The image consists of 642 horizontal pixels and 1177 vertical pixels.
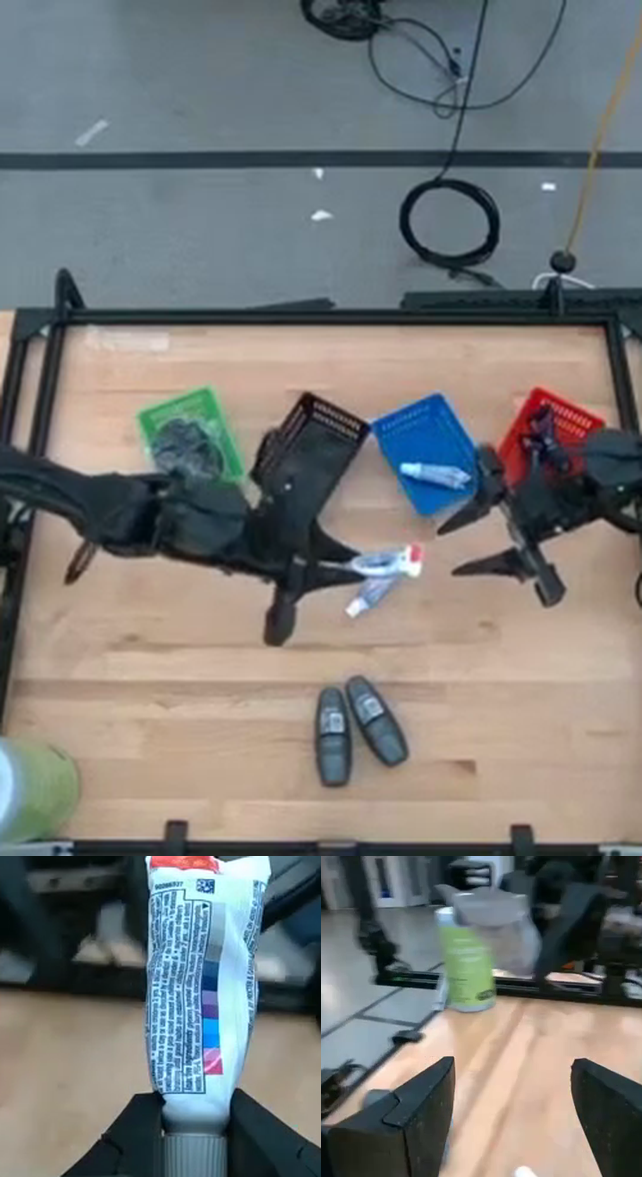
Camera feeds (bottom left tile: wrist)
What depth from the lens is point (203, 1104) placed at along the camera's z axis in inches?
3.59

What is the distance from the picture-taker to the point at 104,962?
0.59 m

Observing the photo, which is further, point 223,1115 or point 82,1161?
point 223,1115

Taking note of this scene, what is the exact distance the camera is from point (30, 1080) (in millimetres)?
412

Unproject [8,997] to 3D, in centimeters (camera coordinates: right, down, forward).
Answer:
(-19.2, -2.4, 52.1)

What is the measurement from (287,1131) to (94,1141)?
31.1 centimetres

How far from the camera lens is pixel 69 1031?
0.48 meters

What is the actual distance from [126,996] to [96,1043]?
0.326 ft

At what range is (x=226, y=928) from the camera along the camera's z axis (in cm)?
9.9

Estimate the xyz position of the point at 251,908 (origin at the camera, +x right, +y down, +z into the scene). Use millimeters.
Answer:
(22, -25, 100)

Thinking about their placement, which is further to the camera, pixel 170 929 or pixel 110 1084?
pixel 110 1084

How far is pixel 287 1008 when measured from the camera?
584mm

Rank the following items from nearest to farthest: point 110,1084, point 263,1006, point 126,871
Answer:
point 126,871, point 110,1084, point 263,1006

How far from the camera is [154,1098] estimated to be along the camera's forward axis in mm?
99

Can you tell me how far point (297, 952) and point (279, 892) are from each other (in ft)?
0.76

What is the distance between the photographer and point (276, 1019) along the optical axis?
576 millimetres

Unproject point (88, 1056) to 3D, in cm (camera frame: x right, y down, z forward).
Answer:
(-7.9, 4.4, 45.5)

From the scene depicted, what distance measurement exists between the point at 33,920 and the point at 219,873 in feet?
0.35

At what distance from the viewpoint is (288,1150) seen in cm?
7.1

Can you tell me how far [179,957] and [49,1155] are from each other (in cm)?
29.6

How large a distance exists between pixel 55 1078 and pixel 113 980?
180mm

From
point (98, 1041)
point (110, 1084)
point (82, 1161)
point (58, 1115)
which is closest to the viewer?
point (82, 1161)

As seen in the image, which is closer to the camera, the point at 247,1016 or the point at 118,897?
the point at 247,1016
